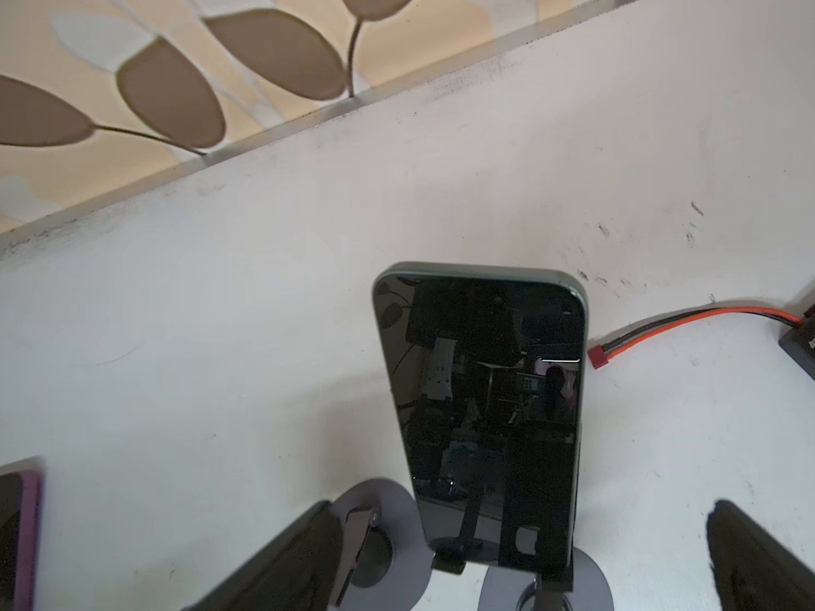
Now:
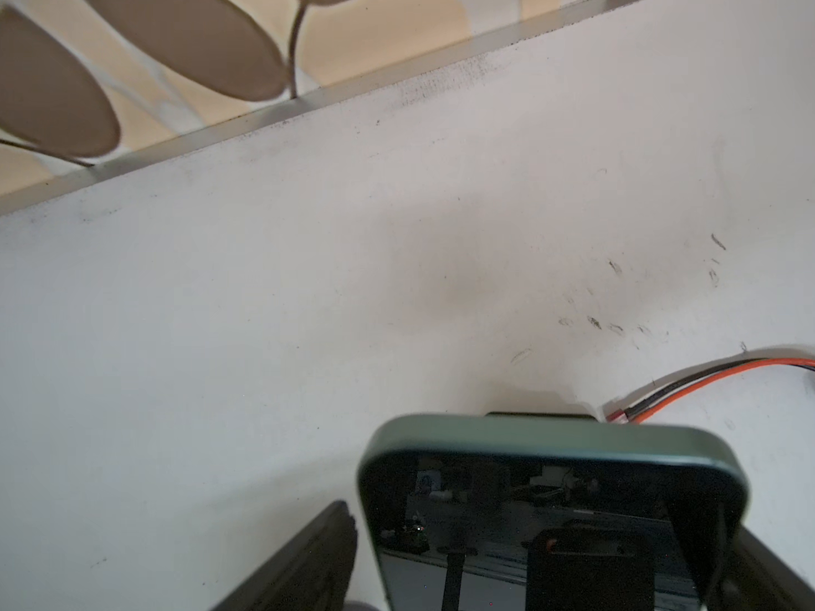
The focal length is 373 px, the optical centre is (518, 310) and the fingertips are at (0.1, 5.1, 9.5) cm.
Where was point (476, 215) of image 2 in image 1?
[491, 187]
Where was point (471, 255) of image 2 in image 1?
[484, 220]
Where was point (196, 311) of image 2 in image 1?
[277, 263]
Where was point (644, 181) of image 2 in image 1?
[634, 158]
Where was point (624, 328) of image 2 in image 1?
[608, 280]
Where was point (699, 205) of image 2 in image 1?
[682, 178]
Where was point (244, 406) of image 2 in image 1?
[310, 333]
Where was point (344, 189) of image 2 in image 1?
[388, 168]
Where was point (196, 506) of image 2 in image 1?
[275, 404]
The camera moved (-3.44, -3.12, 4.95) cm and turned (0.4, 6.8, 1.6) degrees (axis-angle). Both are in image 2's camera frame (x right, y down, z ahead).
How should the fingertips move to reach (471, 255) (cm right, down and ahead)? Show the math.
Match in image 1: (484, 220)
Lens distortion: small
With the camera's turn undone = (484, 220) rotated by (-0.4, -6.8, -1.6) degrees = (436, 223)
Shift in x = 436 - 471 = -35 px
Pixels from centre = 436 - 518 = -82 px
Depth = (focal length * move right - pixels from centre * move ahead) / shift = (373 * (-3.44) - (-82) * 4.95) / (-35) = (-1283.12 - (-405.9)) / (-35) = -877.22 / (-35) = 25.1 cm
Right of the camera ~ -3.2 cm
Down from the camera ~ -3.5 cm
From the fingertips = (right, down, depth) - fingertips = (-3.2, -3.5, 25.1) - (0.1, 5.1, 9.5) = (-3.3, -8.6, 15.6) cm
Would the fingertips close on that exact spot? no
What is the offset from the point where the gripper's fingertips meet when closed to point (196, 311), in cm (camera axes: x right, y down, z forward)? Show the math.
Match in image 1: (277, 263)
Lens distortion: small, but non-square pixels can throw off triangulation
Depth by eye ~ 24.8 cm
Right of the camera = (x - centre x) * depth / focal length = (196 - 518) * 24.8 / 373 = -21.4 cm
Down from the camera = (y - centre y) * depth / focal length = (311 - 310) * 24.8 / 373 = 0.1 cm
From the fingertips = (right, down, depth) - fingertips = (-21.4, 0.1, 24.8) - (0.1, 5.1, 9.5) = (-21.5, -5.0, 15.3) cm
Would the fingertips close on that exact spot? no
